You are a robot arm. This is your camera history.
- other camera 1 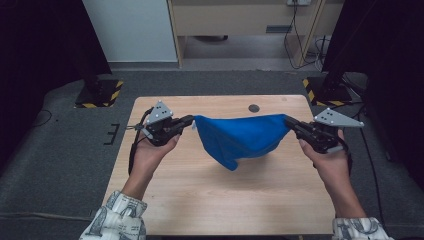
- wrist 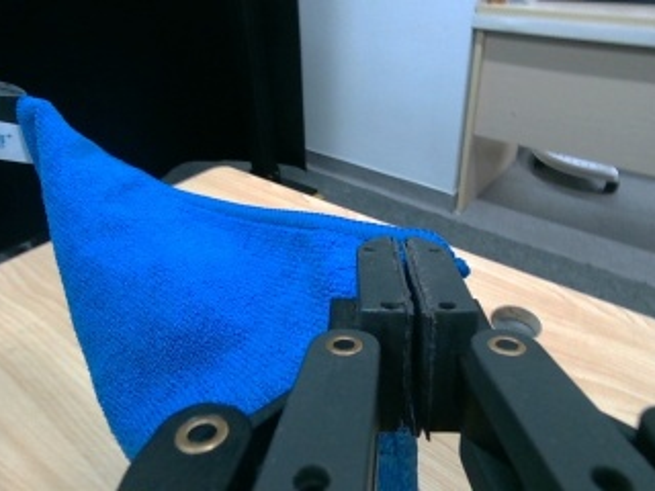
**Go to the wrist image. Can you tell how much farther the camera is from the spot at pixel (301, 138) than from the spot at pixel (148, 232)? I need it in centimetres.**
approx. 165.4 cm

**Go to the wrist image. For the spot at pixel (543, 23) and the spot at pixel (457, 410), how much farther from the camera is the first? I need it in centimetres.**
approx. 114.6 cm

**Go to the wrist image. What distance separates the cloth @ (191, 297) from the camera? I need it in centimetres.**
approx. 15.7 cm

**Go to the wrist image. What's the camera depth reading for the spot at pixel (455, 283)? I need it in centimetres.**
approx. 8.5 cm

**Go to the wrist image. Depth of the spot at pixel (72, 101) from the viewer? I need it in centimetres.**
approx. 132.8 cm

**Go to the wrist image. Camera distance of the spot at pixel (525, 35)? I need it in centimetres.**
approx. 129.4 cm

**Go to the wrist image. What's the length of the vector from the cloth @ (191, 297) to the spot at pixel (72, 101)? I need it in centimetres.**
approx. 142.4 cm

